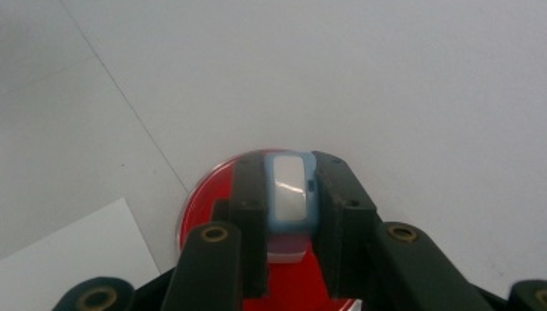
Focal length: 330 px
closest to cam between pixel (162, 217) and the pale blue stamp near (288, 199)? the pale blue stamp near (288, 199)
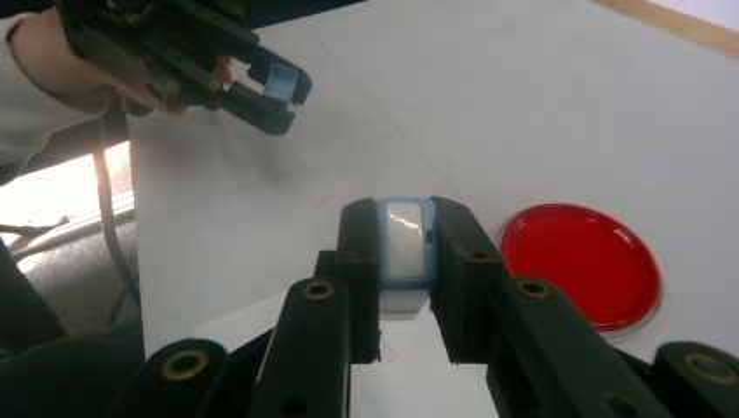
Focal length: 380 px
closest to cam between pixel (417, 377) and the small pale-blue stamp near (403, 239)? the small pale-blue stamp near (403, 239)
